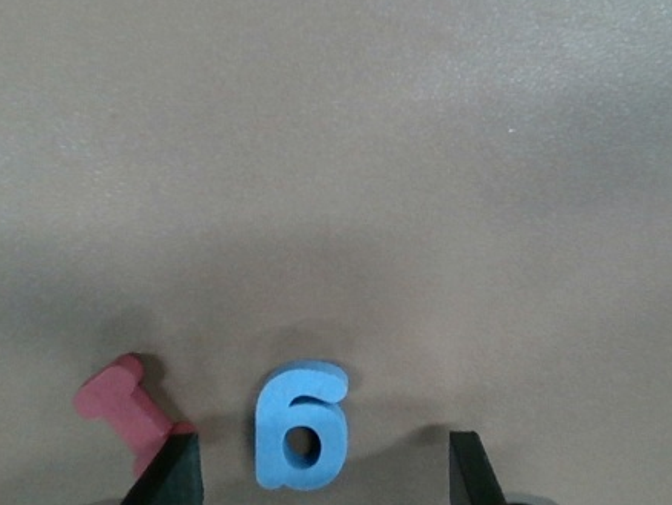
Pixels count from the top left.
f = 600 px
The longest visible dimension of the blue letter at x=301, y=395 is 0.03 m.
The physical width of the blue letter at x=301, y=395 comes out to 0.02 m.
